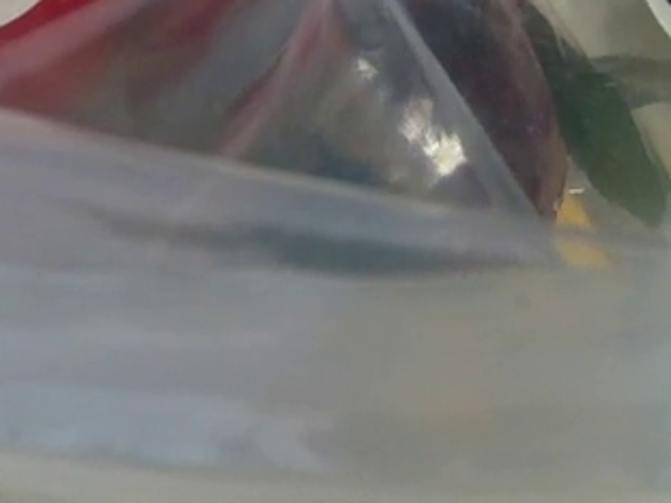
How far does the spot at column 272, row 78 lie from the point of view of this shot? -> 10.0 cm
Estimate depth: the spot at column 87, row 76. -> 9.7 cm
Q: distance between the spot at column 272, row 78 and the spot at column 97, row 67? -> 2.0 cm
